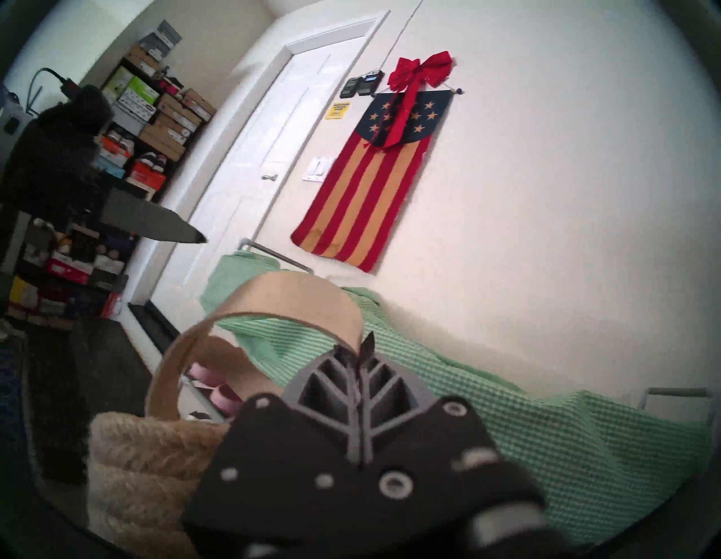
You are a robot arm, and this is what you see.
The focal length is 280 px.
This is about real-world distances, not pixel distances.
Measured point to point, point <203, 50> and point <596, 338> are 283.8 centimeters apart.
Comparing how far point <596, 338> and point <251, 140> are from the camera, the farther is point <251, 140>.
In this image, the depth of point <203, 50> is roughly 179.4 centimeters.
Point <403, 35> sits 116.2 centimeters from the camera.
The segment joining point <358, 133> and point <251, 140> has a length of 91.1 centimeters.
Seen from the camera, point <534, 375> lies at a depth of 52.4 centimeters.
